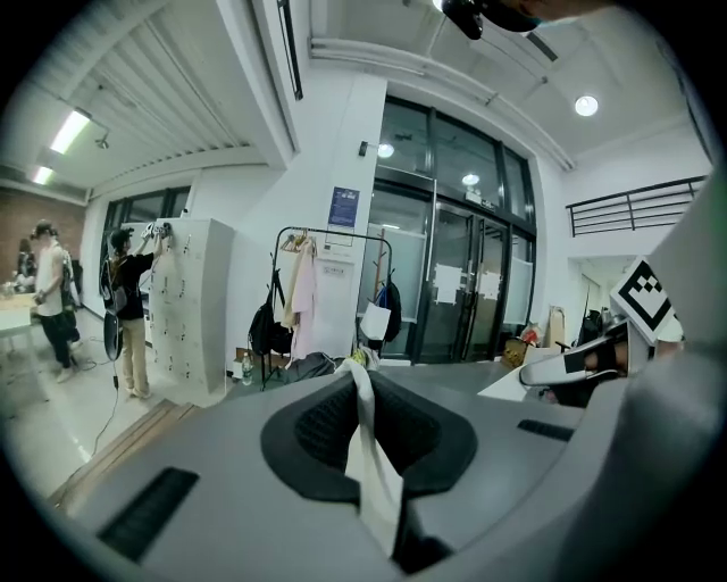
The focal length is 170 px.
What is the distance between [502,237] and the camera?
2.556m

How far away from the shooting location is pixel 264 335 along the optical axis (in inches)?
53.05

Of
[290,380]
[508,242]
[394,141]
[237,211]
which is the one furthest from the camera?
[508,242]

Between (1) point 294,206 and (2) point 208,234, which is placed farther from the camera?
(1) point 294,206

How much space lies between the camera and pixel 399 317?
1486 millimetres

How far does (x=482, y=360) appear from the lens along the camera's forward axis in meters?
2.607

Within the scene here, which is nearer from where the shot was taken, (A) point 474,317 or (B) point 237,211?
(B) point 237,211

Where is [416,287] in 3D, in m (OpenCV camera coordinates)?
(0.784, -0.011, 2.415)

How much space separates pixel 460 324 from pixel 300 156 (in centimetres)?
328.3

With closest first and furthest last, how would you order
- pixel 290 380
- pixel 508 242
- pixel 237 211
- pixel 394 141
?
pixel 290 380
pixel 237 211
pixel 394 141
pixel 508 242

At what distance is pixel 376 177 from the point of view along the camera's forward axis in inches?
83.12

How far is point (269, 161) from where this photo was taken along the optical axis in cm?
155.5

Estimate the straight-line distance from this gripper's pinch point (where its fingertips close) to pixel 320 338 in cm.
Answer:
195.0

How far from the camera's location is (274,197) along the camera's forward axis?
172.8 cm

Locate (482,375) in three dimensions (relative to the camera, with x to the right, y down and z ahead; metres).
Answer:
(1.805, 1.323, 2.111)

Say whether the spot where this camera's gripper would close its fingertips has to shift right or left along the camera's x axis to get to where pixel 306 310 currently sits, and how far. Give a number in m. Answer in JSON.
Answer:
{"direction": "left", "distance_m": 0.471}

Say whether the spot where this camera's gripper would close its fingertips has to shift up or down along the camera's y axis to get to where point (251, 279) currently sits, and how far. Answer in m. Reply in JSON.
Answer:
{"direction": "up", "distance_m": 0.152}

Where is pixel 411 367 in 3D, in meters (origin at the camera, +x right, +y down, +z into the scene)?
(0.722, 1.162, 2.312)

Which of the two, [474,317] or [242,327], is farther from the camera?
[474,317]

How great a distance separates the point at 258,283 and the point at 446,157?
11.698 ft

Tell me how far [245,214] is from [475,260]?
3284 millimetres

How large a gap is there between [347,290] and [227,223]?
5.410 feet

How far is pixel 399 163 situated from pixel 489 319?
3040 mm

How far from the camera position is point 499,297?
2613 millimetres

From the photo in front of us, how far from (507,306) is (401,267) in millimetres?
2303

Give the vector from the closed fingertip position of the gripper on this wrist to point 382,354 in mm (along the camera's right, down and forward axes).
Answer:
(289, 918, 2301)

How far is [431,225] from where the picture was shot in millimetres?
2282
